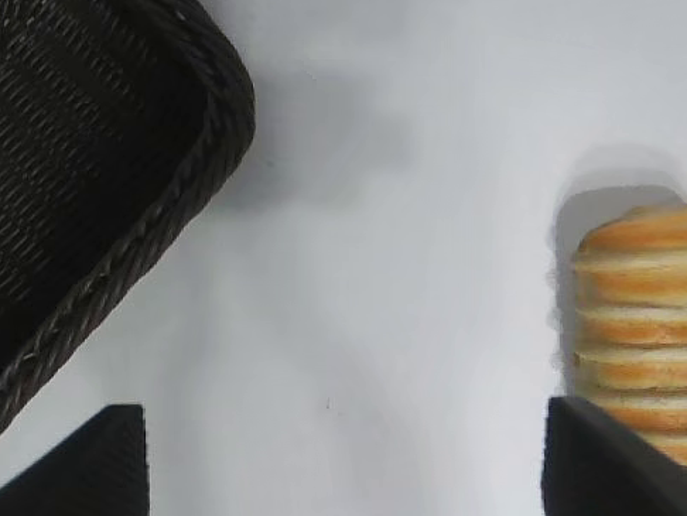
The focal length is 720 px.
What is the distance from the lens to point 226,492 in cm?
35.5

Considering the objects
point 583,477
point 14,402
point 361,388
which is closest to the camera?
point 583,477

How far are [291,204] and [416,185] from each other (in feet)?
0.197

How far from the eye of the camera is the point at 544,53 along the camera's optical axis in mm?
324

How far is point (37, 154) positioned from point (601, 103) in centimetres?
26.1

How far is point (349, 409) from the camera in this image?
34.3 cm

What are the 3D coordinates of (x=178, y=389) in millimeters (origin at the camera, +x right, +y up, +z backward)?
(-82, -65, -359)

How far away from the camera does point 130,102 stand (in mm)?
338

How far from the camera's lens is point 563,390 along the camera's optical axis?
0.325 meters

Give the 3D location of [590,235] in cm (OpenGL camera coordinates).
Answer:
(10.4, 1.0, -31.0)

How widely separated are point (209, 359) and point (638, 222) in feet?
0.670

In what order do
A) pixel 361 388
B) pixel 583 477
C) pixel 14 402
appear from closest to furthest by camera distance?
1. pixel 583 477
2. pixel 14 402
3. pixel 361 388

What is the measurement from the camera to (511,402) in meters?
0.330

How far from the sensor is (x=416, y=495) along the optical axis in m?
0.339

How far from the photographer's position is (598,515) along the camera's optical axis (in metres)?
0.101

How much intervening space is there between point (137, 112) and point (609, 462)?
290mm

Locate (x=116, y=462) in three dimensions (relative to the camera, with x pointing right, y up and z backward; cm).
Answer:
(-3.3, -3.0, -10.5)

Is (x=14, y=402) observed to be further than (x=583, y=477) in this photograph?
Yes

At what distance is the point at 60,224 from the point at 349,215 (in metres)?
0.145

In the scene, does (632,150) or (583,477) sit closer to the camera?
(583,477)

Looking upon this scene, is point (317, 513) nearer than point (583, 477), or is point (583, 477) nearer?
point (583, 477)

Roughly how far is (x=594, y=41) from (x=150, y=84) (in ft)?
0.652

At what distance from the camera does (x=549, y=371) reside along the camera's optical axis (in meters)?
0.326
